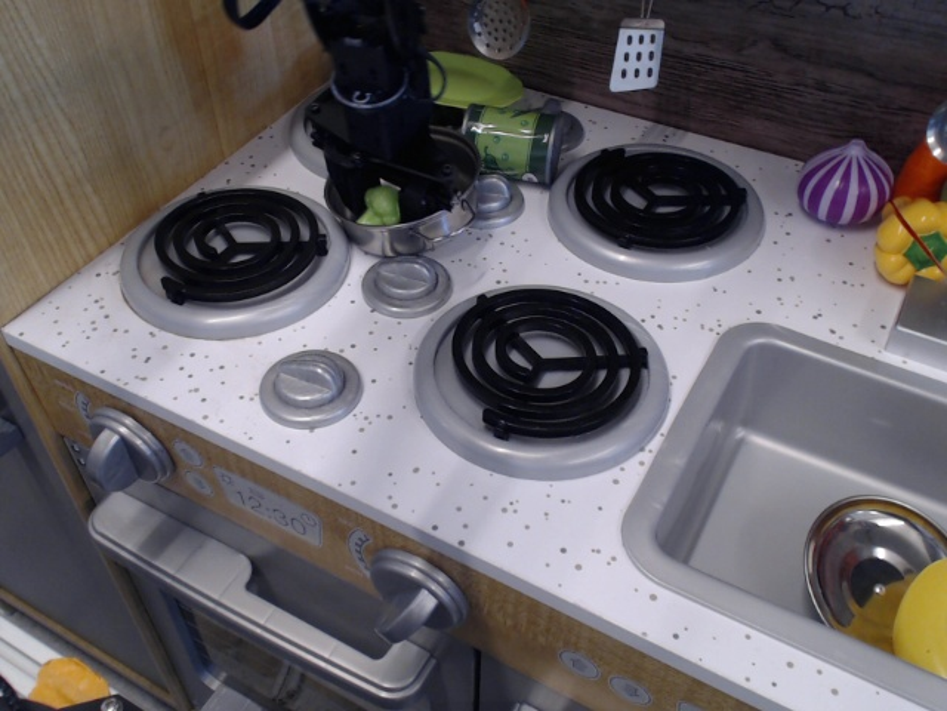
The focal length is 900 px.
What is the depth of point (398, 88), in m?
0.47
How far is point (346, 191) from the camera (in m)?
0.55
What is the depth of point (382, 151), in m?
0.50
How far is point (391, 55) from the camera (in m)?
0.45
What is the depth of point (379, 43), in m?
0.44
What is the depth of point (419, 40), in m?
0.47
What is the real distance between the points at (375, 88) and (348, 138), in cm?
5.6
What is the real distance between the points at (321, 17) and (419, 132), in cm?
9.2
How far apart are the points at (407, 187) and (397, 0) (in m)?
0.12
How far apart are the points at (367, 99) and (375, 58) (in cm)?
2.6
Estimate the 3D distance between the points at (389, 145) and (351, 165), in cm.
5.1
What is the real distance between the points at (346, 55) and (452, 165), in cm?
8.5
